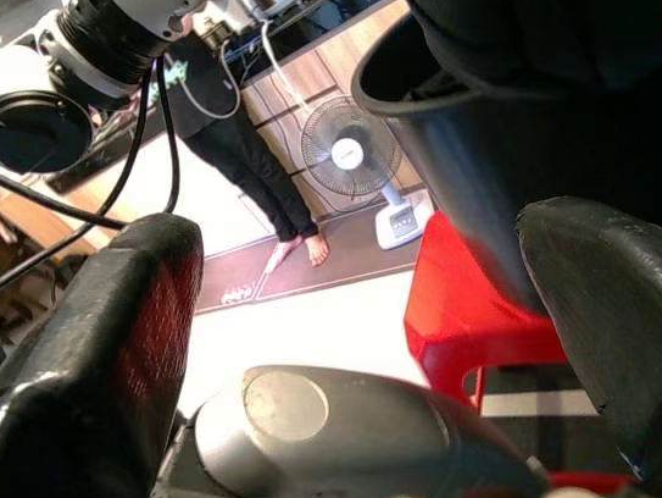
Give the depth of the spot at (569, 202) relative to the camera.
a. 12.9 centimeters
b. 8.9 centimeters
b

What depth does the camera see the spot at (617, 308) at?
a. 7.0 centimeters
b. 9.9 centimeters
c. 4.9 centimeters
a

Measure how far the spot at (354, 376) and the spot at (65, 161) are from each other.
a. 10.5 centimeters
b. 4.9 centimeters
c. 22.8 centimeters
c

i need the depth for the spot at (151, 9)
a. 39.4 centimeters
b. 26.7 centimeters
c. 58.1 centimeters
b

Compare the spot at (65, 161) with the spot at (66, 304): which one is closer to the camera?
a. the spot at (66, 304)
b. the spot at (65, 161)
a

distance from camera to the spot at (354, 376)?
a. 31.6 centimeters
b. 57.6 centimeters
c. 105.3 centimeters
a

